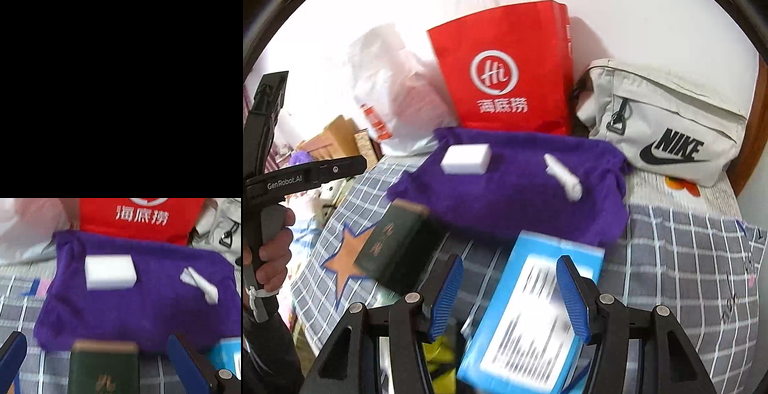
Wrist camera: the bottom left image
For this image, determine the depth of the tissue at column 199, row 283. 33.8 centimeters.
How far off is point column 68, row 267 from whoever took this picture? 30.4 centimeters.
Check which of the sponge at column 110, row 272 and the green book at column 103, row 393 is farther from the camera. The sponge.
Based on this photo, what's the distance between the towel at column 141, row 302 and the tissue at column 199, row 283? 11.8 centimeters.
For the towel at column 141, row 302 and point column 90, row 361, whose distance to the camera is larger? The towel at column 141, row 302.
